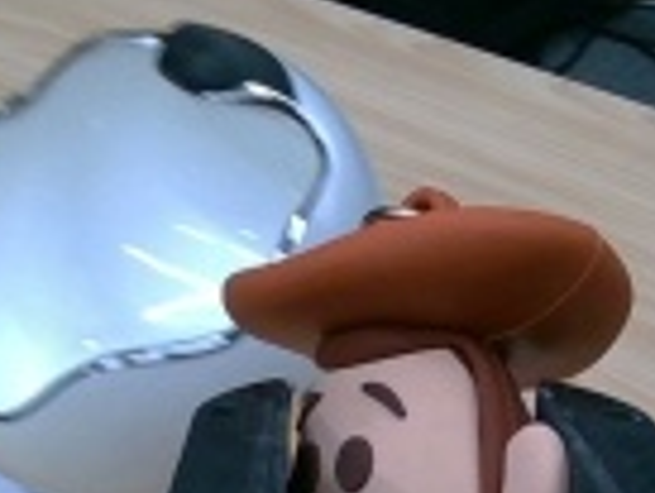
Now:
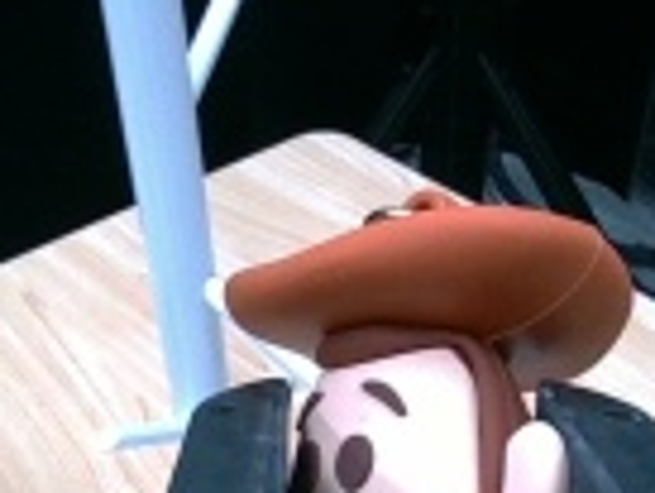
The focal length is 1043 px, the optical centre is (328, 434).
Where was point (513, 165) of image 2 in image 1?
hidden
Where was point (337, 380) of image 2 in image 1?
moved
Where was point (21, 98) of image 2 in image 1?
out of view
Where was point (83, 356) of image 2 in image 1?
out of view
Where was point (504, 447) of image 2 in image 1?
moved
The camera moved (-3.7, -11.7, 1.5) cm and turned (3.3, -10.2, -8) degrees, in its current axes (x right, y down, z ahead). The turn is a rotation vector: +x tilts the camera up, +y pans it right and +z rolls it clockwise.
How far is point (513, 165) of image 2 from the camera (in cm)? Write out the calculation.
Same point in image 1: hidden, so can't triangulate
Estimated depth: about 166.4 cm
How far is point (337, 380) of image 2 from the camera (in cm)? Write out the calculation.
Same point in image 1: it moved, so can't triangulate
Estimated depth: about 10.1 cm
